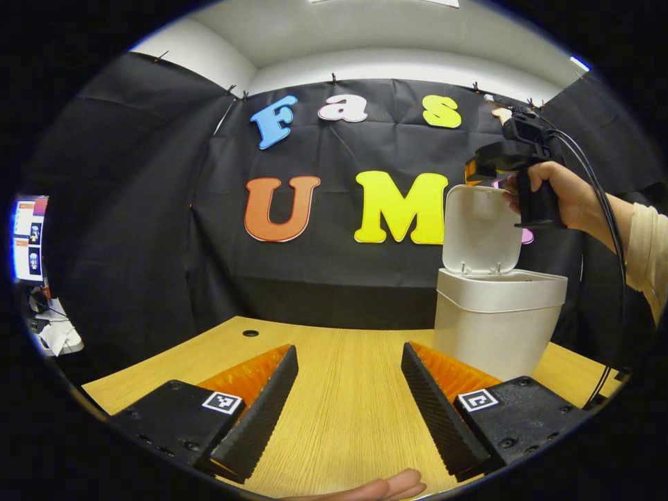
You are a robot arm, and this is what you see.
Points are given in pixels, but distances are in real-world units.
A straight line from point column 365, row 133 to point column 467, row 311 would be eighty-three centimetres long.
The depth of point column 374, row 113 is seventy-nine centimetres.
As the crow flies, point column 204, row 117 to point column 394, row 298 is one hundred twenty-one centimetres.
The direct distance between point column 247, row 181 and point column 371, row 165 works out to forty-eight centimetres.
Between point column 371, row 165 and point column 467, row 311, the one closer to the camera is point column 467, row 311.
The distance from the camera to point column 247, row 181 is seventy-nine centimetres.
